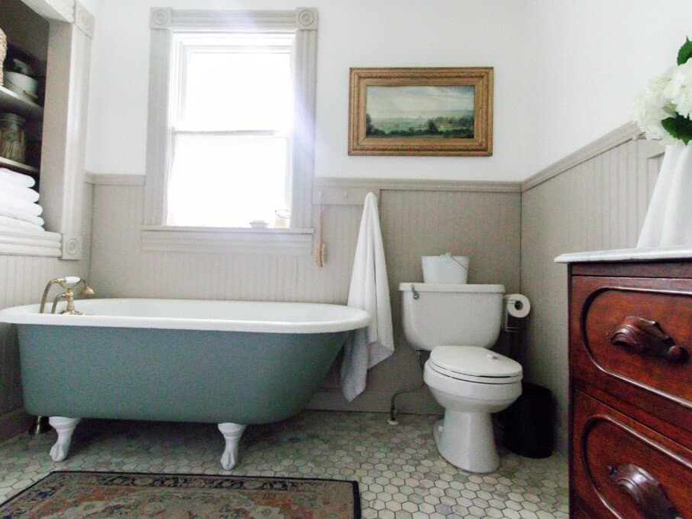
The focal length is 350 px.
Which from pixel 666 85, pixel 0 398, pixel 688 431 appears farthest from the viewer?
pixel 0 398

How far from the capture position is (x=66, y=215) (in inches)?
70.9

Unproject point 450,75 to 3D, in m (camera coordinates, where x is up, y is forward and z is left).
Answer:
(1.02, 1.93, -0.58)

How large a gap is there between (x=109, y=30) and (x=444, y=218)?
2227 mm

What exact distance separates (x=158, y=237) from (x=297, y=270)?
2.69 ft

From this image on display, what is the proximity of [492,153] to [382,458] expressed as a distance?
64.4 inches

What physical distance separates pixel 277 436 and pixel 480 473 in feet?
2.80

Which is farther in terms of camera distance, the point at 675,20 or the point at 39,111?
the point at 39,111

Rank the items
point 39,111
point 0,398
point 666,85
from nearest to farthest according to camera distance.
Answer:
point 666,85 → point 0,398 → point 39,111

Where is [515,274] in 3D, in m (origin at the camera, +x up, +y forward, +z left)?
(-0.08, 1.89, -0.92)

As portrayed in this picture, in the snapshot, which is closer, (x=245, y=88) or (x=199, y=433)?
(x=199, y=433)

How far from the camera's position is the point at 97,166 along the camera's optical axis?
6.51ft

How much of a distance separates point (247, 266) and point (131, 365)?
800 mm

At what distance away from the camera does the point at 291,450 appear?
1442 millimetres

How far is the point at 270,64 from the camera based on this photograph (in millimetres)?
2095

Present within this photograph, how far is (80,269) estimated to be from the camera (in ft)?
6.26

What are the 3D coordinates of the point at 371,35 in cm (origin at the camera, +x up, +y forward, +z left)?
(128, 197, -14)

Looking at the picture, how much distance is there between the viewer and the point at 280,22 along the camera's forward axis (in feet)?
6.48

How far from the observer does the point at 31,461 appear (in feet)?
4.30

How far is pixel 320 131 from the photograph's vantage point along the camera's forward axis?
1.97 m

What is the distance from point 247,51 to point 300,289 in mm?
1490

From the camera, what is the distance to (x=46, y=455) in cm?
135

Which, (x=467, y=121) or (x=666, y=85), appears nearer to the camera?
(x=666, y=85)
